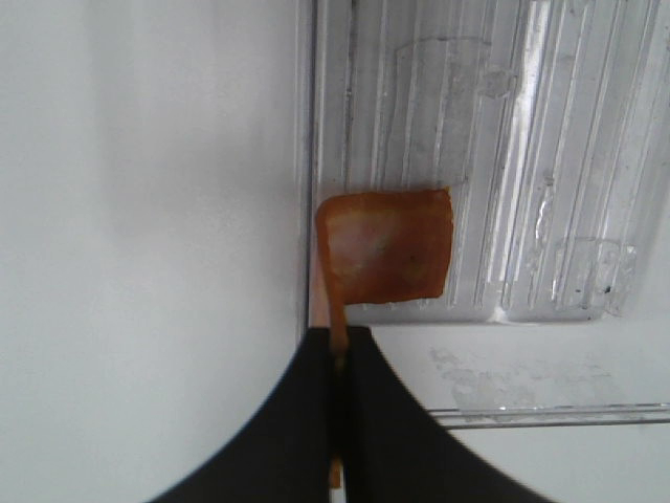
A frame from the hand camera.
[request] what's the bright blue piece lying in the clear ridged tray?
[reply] it's orange-brown, not blue
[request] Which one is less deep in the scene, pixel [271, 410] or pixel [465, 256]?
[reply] pixel [271, 410]
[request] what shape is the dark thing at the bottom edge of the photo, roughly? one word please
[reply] triangle
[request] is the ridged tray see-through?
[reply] yes, it's clear
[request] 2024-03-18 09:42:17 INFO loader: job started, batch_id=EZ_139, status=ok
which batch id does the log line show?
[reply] EZ_139
